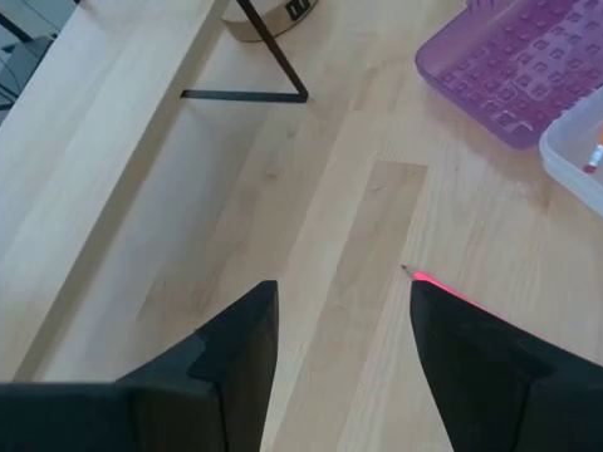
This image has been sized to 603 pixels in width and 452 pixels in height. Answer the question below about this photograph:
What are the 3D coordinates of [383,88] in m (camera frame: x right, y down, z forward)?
(0.079, -0.132, 0.390)

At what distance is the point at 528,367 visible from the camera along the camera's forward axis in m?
0.061

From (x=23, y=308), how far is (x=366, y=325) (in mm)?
228

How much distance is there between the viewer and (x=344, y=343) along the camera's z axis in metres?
0.305

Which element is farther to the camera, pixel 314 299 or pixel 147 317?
pixel 147 317

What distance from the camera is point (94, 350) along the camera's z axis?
1.343 ft

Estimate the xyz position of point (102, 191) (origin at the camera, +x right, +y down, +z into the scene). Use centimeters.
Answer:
(-12.9, -2.2, 26.6)

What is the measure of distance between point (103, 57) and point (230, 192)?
162mm

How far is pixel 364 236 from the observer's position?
0.334 metres

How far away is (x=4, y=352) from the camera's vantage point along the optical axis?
0.242m

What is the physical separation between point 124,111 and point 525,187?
0.297m

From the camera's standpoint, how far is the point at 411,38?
401 mm

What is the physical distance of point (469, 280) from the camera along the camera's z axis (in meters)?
0.285

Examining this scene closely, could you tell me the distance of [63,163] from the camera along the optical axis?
301mm

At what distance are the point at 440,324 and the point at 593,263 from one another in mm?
234

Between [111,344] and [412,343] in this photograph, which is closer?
[412,343]

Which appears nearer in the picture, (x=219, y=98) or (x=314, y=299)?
(x=314, y=299)

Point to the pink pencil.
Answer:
(446, 289)
